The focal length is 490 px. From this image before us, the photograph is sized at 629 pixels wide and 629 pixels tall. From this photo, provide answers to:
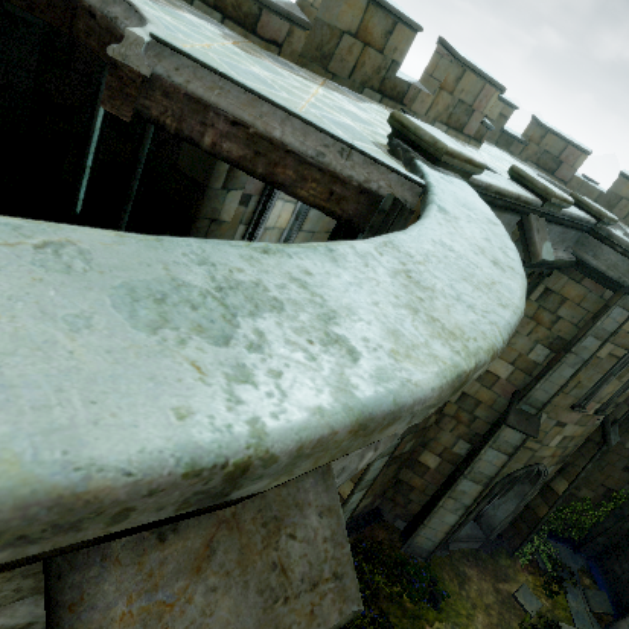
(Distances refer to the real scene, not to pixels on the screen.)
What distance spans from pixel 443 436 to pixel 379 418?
1314 centimetres

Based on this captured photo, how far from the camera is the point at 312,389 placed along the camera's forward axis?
1233mm

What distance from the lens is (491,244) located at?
3.56 m

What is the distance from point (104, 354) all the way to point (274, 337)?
0.46 metres

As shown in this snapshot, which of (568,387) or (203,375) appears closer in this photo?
(203,375)

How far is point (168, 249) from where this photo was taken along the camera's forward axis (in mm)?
1459

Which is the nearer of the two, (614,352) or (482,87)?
(482,87)

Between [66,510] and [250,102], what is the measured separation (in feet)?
13.4

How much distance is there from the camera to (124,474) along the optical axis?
2.74 feet

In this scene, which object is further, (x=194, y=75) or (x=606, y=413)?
(x=606, y=413)

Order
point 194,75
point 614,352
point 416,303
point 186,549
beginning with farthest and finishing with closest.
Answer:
point 614,352 → point 194,75 → point 416,303 → point 186,549

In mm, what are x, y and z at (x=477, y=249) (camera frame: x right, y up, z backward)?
(1102, 440, -3246)

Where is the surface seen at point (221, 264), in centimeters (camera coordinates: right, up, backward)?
(-28, 15, -153)

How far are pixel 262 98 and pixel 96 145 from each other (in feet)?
19.5

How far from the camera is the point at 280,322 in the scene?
1417 millimetres

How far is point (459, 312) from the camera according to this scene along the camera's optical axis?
7.00 ft

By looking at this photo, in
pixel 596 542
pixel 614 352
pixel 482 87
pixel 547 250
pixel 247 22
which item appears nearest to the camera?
pixel 247 22

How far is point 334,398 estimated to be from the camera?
1.24m

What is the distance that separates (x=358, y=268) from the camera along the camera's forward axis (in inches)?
79.1

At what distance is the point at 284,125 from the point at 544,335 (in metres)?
9.83

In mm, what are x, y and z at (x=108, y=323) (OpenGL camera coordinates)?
(-451, -21, -1097)

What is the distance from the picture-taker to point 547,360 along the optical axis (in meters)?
12.0

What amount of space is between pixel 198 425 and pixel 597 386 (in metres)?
14.1
